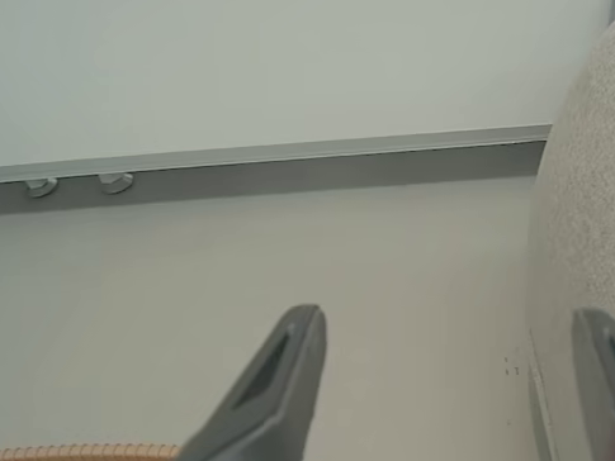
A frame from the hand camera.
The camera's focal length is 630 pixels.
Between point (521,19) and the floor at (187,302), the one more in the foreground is point (521,19).
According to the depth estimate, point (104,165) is 71.7 centimetres from the camera.
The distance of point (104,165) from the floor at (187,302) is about 18.5 centimetres.
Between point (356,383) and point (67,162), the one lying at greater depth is point (67,162).
